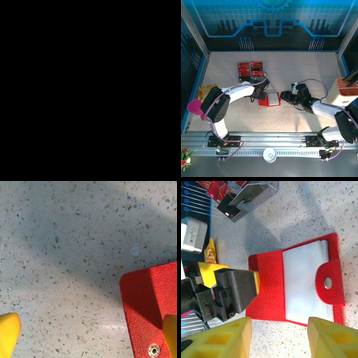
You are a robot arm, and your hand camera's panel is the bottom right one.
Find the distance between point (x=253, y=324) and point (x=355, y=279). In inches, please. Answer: 8.8 inches
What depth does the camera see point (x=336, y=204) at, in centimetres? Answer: 15.1 centimetres
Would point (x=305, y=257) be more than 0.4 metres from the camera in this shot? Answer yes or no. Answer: no
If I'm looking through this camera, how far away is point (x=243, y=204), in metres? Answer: 0.300 metres
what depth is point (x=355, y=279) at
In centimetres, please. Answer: 13.2 centimetres
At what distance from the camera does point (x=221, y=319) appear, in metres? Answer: 0.183 metres
